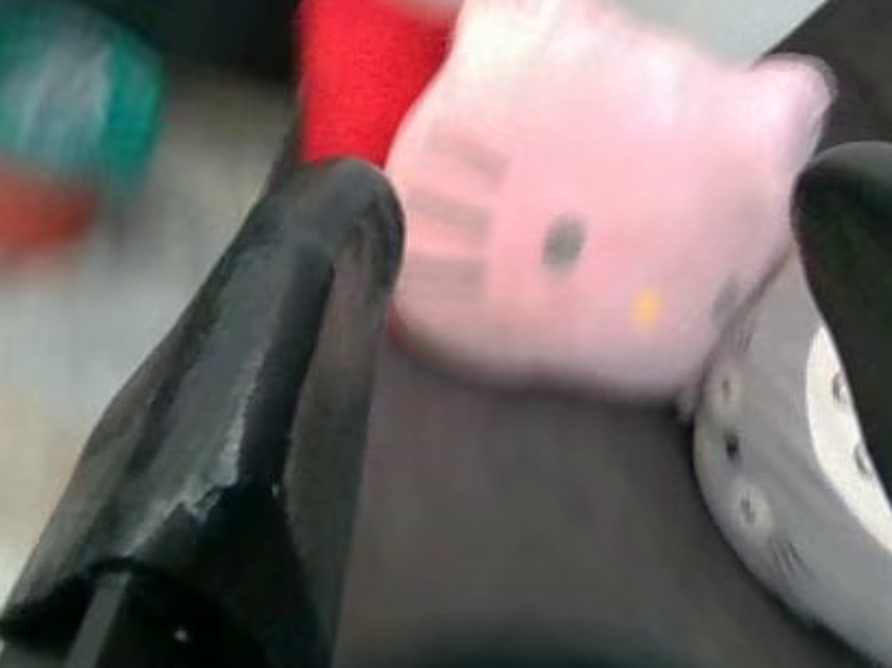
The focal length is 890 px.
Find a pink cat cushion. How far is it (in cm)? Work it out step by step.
Location: (592, 173)
Opposite edges: (412, 108), (765, 275)
Size in pixels = √((765 - 412)² + (275 - 108)²) = 391 px
Real size ≈ 33.8 cm
Depth = focal length × real size / size in pixels = 890 × 33.8 / 391 = 76.9 cm
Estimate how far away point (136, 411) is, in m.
0.062
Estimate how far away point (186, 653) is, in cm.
6.5
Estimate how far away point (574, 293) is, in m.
0.693
